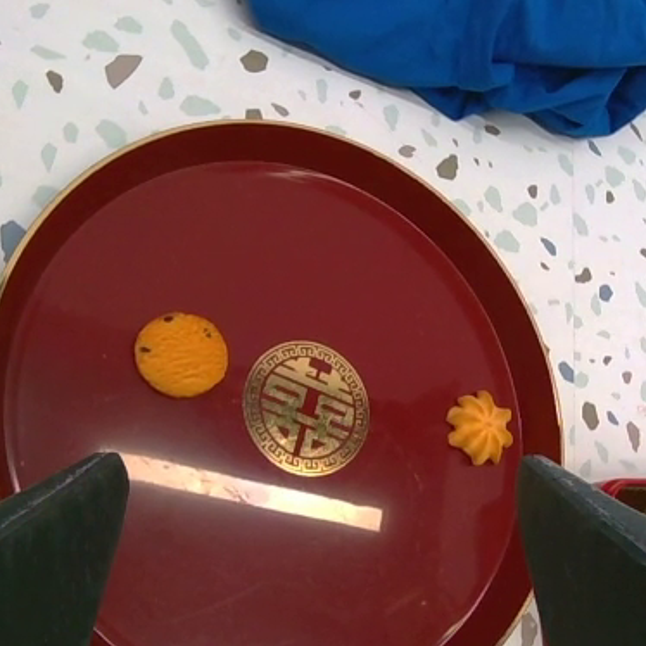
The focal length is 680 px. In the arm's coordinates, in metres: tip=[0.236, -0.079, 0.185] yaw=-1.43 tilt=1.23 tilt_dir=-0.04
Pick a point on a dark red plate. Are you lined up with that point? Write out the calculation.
Dark red plate: at (320, 570)
Going straight down, the gripper lands at: (157, 536)
Gap right in the picture ≈ 0.079 m
Gap up in the picture ≈ -0.013 m
Picture right, in the arm's axes = (cos(yaw), sin(yaw)) = (cos(-1.43), sin(-1.43)) = (0.140, -0.990)
Picture up, in the arm's axes = (-sin(yaw), cos(yaw)) = (0.990, 0.140)
Move = gap right × picture right + gap up × picture up = 0.079 × (0.140, -0.990) + (-0.013) × (0.990, 0.140) = (-0.002, -0.080) m
New position = tip + move = (0.236, -0.079) + (-0.002, -0.080) = (0.234, -0.159) m
Length of the move = √((-0.002)² + (-0.080)²) = 0.080 m
Lined up (within 0.02 m)? 0.080 ≥ 0.02, so no
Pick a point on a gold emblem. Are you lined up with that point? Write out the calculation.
Gold emblem: at (304, 399)
Going straight down, the gripper lands at: (157, 536)
Gap right in the picture ≈ 0.068 m
Gap up in the picture ≈ 0.070 m
Picture right, in the arm's axes = (cos(yaw), sin(yaw)) = (cos(-1.43), sin(-1.43)) = (0.140, -0.990)
Picture up, in the arm's axes = (-sin(yaw), cos(yaw)) = (0.990, 0.140)
Move = gap right × picture right + gap up × picture up = 0.068 × (0.140, -0.990) + 0.070 × (0.990, 0.140) = (0.079, -0.058) m
New position = tip + move = (0.236, -0.079) + (0.079, -0.058) = (0.315, -0.137) m
Length of the move = √(0.079² + (-0.058)²) = 0.098 m
Lined up (within 0.02 m)? 0.098 ≥ 0.02, so no
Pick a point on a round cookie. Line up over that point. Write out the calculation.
Round cookie: at (178, 348)
Going straight down, the gripper lands at: (157, 536)
Gap right in the picture ≈ 0.000 m
Gap up in the picture ≈ 0.084 m
Picture right, in the arm's axes = (cos(yaw), sin(yaw)) = (cos(-1.43), sin(-1.43)) = (0.140, -0.990)
Picture up, in the arm's axes = (-sin(yaw), cos(yaw)) = (0.990, 0.140)
Move = gap right × picture right + gap up × picture up = 0.000 × (0.140, -0.990) + 0.084 × (0.990, 0.140) = (0.083, 0.012) m
New position = tip + move = (0.236, -0.079) + (0.083, 0.012) = (0.319, -0.067) m
Length of the move = √(0.083² + 0.012²) = 0.084 m
Already lined up (within 0.02 m)? 0.084 ≥ 0.02, so no
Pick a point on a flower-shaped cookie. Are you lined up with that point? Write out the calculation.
Flower-shaped cookie: at (477, 420)
Going straight down, the gripper lands at: (157, 536)
Gap right in the picture ≈ 0.170 m
Gap up in the picture ≈ 0.069 m
Picture right, in the arm's axes = (cos(yaw), sin(yaw)) = (cos(-1.43), sin(-1.43)) = (0.140, -0.990)
Picture up, in the arm's axes = (-sin(yaw), cos(yaw)) = (0.990, 0.140)
Move = gap right × picture right + gap up × picture up = 0.170 × (0.140, -0.990) + 0.069 × (0.990, 0.140) = (0.092, -0.159) m
New position = tip + move = (0.236, -0.079) + (0.092, -0.159) = (0.328, -0.238) m
Length of the move = √(0.092² + (-0.159)²) = 0.184 m
Lined up (within 0.02 m)? 0.184 ≥ 0.02, so no
